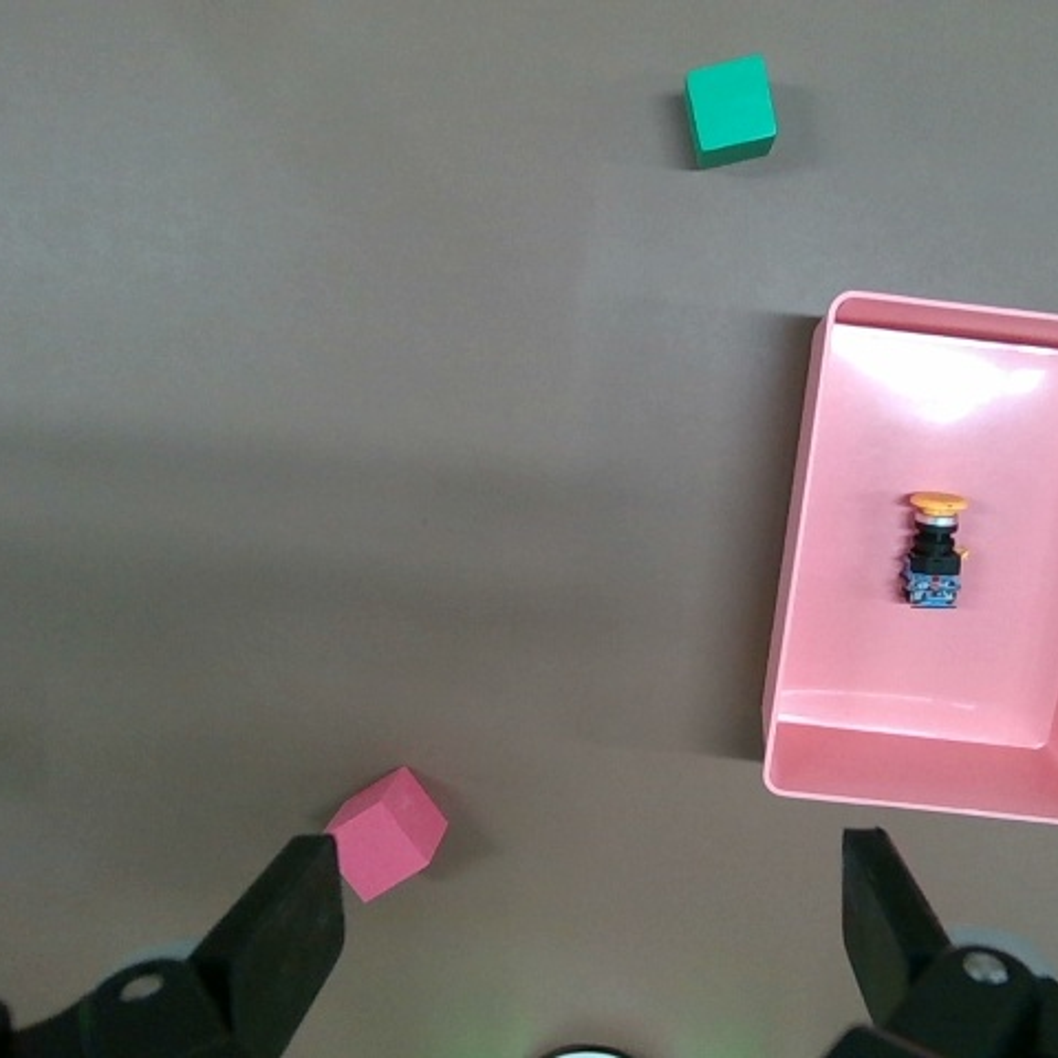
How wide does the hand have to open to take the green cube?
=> Approximately 50 millimetres.
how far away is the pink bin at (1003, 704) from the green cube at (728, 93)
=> Close to 474 millimetres.
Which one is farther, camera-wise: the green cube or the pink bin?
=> The pink bin, it's more distant.
